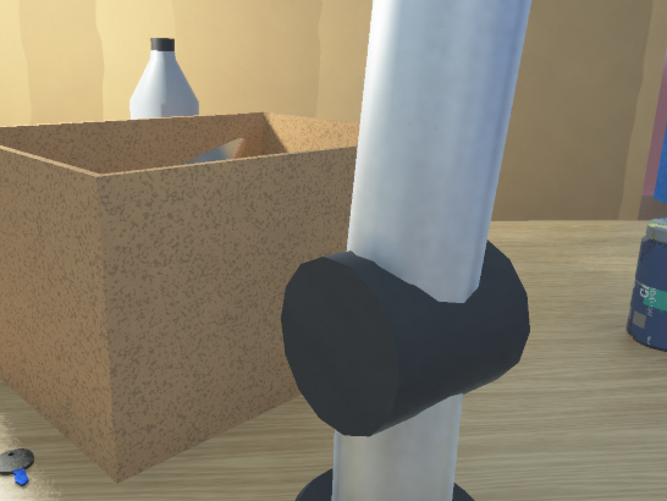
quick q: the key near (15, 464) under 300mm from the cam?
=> Nope.
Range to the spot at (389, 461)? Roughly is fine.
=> 336mm.
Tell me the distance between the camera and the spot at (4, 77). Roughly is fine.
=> 1157mm.
